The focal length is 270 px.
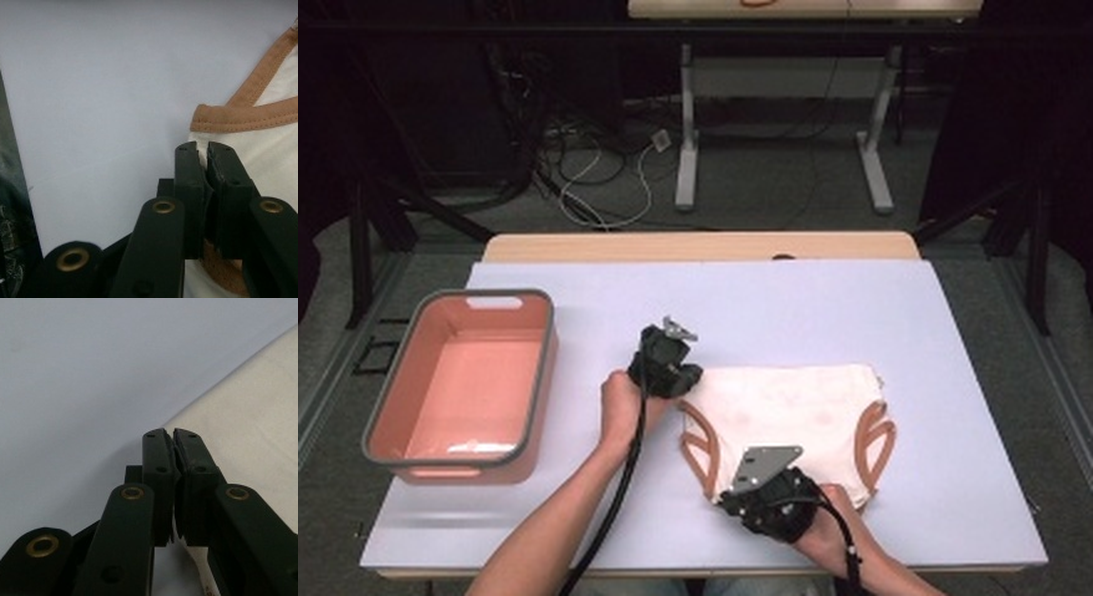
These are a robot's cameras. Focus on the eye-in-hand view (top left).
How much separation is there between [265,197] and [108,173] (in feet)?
0.234

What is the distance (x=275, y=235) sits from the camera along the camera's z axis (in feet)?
0.190

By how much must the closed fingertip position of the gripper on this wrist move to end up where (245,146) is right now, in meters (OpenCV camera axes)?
(0.019, -0.007, -0.001)

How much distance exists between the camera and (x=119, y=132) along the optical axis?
0.131 metres

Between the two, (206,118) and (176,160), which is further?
(206,118)

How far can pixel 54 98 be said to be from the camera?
5.57 inches

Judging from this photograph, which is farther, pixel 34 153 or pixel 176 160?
pixel 34 153

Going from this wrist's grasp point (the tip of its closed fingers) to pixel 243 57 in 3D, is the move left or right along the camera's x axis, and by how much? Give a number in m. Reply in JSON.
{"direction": "right", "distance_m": 0.031}

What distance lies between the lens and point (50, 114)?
138 mm

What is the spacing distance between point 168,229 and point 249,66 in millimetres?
113

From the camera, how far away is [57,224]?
11.4 cm

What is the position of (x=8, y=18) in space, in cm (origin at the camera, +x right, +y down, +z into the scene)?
(-8.1, -7.6, 16.6)

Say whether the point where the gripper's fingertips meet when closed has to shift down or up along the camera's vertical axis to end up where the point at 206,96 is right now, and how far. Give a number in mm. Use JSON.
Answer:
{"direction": "up", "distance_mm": 34}

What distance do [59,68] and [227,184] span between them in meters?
0.115

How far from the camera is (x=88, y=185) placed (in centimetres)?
12.1

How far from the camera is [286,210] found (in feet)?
0.220

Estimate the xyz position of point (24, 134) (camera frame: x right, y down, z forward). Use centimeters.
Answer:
(-5.8, -0.7, 13.4)

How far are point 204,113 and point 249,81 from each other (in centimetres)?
3.8

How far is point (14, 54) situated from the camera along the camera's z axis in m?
0.155

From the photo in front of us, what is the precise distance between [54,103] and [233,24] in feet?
0.364

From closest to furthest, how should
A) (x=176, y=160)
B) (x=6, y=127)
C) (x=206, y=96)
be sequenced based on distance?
(x=176, y=160) < (x=206, y=96) < (x=6, y=127)

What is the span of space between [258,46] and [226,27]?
0.88 inches

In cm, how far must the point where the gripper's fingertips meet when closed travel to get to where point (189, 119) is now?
2.6

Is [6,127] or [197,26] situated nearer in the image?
[197,26]

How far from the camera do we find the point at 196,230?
0.078 m

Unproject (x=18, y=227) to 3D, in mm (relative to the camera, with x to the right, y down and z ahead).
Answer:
(-102, 62, 224)

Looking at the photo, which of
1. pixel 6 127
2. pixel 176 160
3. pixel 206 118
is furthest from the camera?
pixel 6 127
